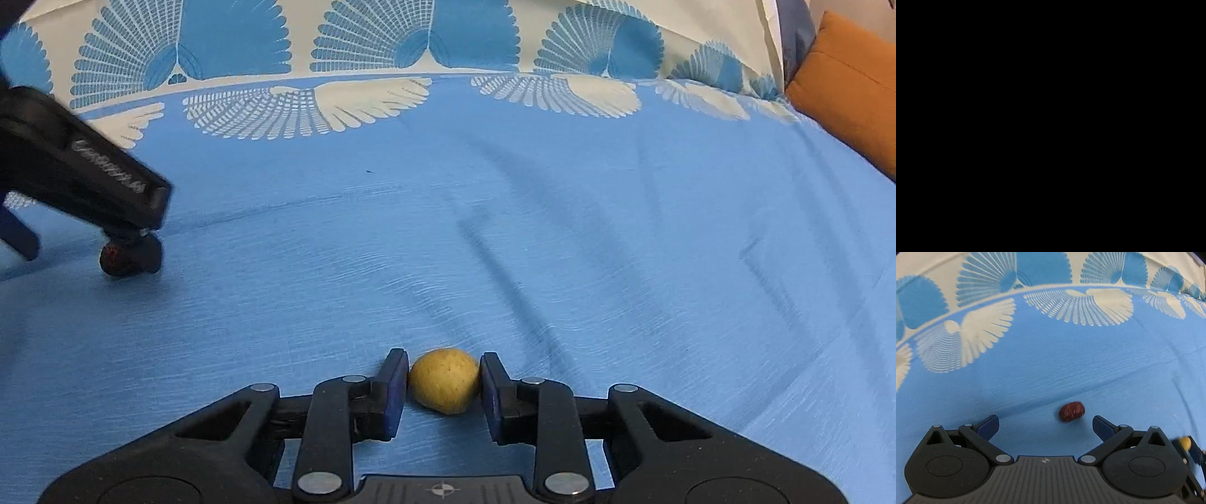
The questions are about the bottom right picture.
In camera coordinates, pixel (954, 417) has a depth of 18.1 centimeters.
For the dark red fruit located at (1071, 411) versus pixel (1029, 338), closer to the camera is the dark red fruit located at (1071, 411).
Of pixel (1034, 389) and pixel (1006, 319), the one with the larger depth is pixel (1006, 319).
